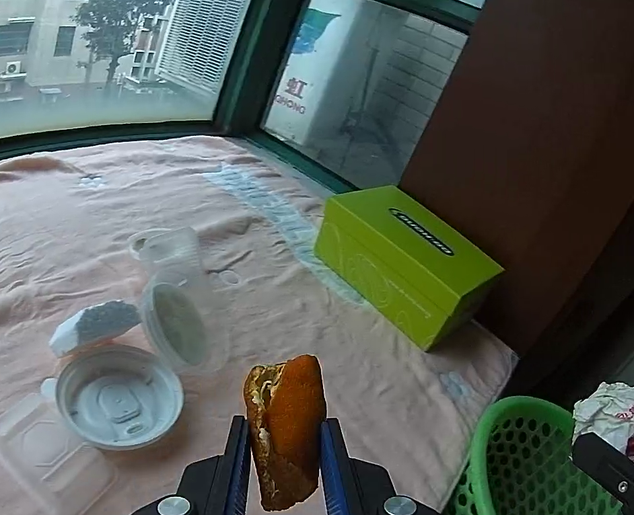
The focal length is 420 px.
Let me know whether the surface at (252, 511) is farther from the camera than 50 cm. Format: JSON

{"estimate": false}

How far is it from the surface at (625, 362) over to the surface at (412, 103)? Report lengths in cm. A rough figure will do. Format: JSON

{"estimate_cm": 88}

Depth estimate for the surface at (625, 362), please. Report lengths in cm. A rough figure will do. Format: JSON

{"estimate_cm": 62}

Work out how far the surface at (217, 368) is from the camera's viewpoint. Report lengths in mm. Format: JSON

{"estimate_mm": 336}

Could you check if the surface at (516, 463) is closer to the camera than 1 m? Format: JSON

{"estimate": true}

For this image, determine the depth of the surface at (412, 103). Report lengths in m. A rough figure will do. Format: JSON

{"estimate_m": 1.15}

